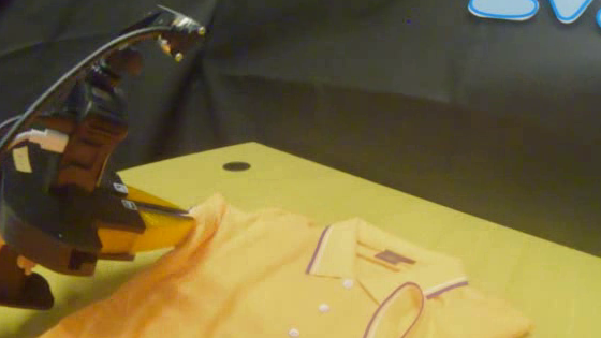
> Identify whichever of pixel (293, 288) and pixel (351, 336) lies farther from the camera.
Pixel (293, 288).
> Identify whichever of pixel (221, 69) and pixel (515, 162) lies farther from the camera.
Pixel (221, 69).
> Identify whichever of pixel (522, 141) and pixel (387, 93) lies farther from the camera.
Pixel (387, 93).
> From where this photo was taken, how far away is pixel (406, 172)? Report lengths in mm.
Depth: 570 millimeters.
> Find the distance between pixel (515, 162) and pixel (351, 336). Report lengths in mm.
I get 372 millimeters.
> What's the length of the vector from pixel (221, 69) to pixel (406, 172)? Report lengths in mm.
Somewhere around 659 millimeters.
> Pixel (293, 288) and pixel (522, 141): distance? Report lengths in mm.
Around 383 millimeters.
